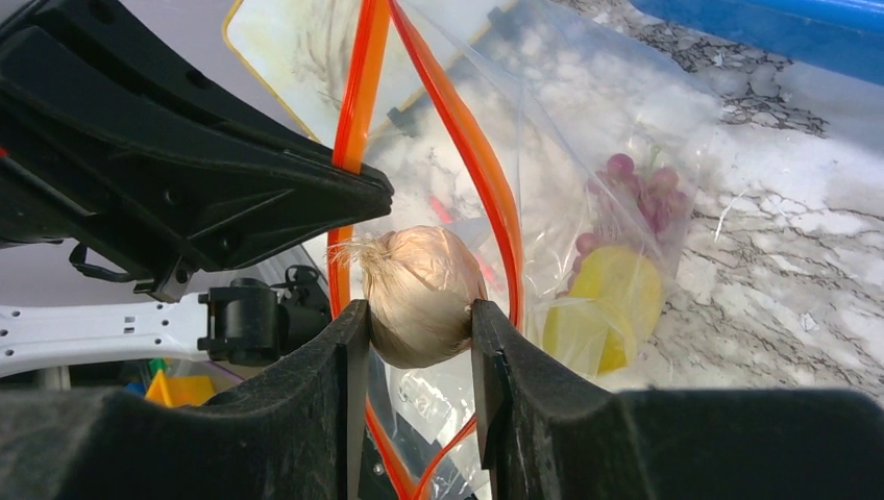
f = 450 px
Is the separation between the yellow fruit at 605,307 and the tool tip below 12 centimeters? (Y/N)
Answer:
N
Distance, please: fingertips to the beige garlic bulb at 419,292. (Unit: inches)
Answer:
Looks like 0.5 inches.
